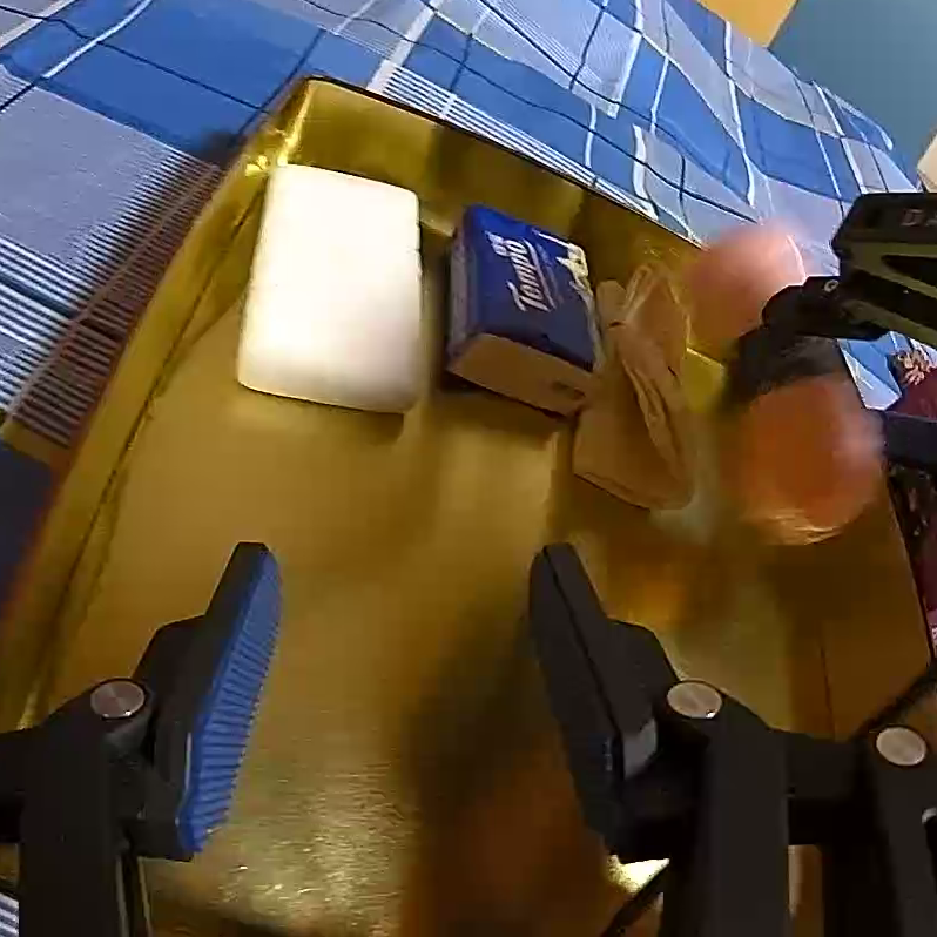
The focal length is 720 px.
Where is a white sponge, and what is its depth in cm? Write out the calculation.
Location: (337, 304)
Opposite edges: (252, 273), (422, 303)
Size in pixels = √((422 − 252)² + (303 − 273)²) = 173 px
Real size ≈ 5.8 cm
Distance from the camera = focal length × real size ÷ size in pixels = 720 × 5.8 ÷ 173 = 24.1 cm
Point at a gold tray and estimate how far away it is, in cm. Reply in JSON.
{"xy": [403, 844], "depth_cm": 15.0}
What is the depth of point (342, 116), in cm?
27.2
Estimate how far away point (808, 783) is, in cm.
6.2
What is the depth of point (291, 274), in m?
0.231
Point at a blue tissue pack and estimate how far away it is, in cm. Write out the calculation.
Location: (520, 336)
Opposite edges: (451, 285), (596, 337)
Size in pixels = √((596 − 451)² + (337 − 285)²) = 154 px
Real size ≈ 5.4 cm
Distance from the camera = focal length × real size ÷ size in pixels = 720 × 5.4 ÷ 154 = 25.2 cm
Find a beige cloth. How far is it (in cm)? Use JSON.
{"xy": [638, 442], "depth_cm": 24.6}
